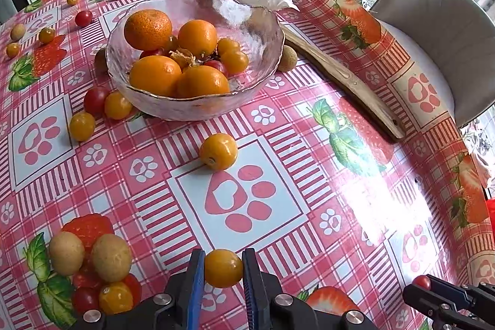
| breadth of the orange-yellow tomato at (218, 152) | 0.02 meters |
